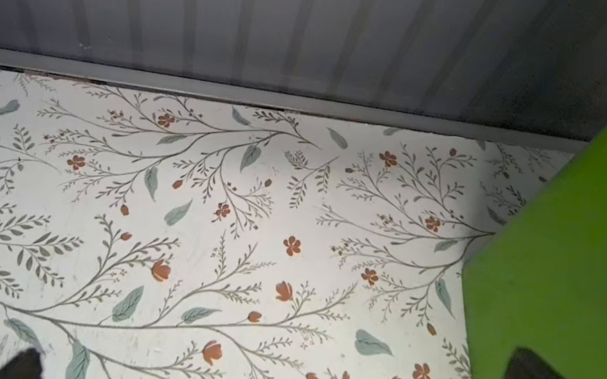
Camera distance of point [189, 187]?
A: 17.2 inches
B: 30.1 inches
A
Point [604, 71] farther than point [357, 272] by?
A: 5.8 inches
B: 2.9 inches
B
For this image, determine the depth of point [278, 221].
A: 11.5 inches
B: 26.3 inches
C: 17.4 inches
C
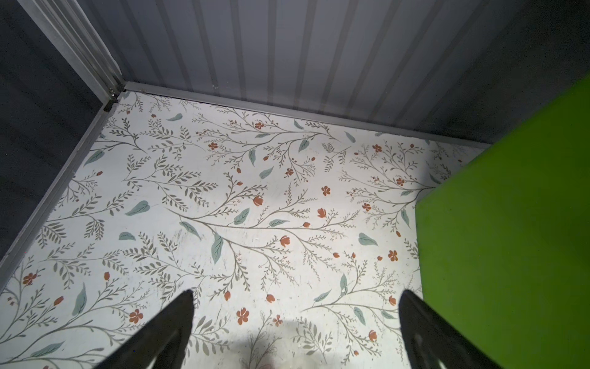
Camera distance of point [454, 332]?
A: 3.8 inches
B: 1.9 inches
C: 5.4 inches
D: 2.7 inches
D
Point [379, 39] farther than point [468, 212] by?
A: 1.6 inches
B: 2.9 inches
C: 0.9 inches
B
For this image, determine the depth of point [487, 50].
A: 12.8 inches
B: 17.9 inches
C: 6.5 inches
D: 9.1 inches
A
